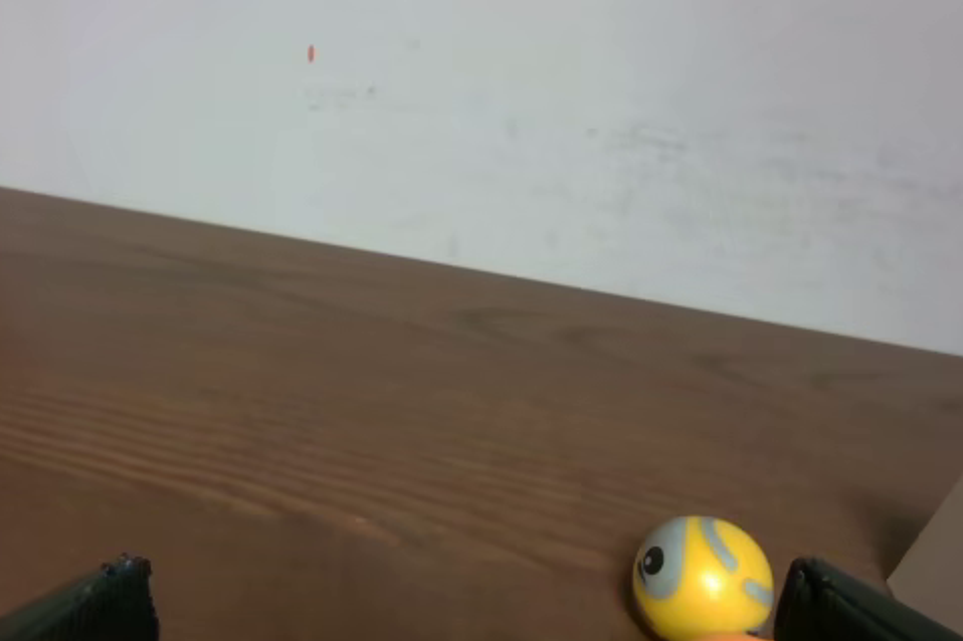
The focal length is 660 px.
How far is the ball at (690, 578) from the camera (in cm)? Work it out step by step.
Physical span ≈ 5.6 cm
Opposite edges: (635, 588), (769, 565)
Apparent span = √((769 − 635)² + (588 − 565)²) = 136 px
Distance from the camera = focal length × physical span ÷ apparent span = 660 × 5.6 ÷ 136 = 27.2 cm
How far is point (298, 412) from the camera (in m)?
0.404
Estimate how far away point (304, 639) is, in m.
0.274
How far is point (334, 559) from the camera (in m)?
0.312
